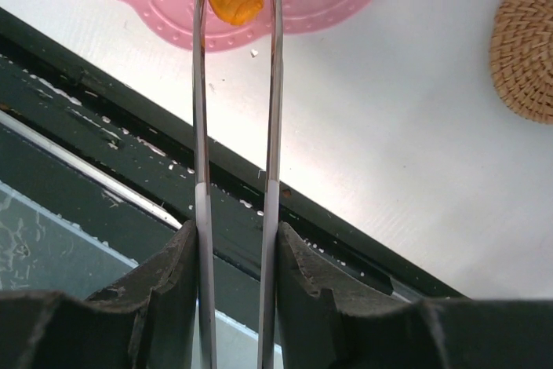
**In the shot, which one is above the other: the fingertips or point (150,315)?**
the fingertips

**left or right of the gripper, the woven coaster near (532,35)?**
right

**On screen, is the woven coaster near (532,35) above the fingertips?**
yes

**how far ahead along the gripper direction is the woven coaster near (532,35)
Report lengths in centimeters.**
10.8 centimetres

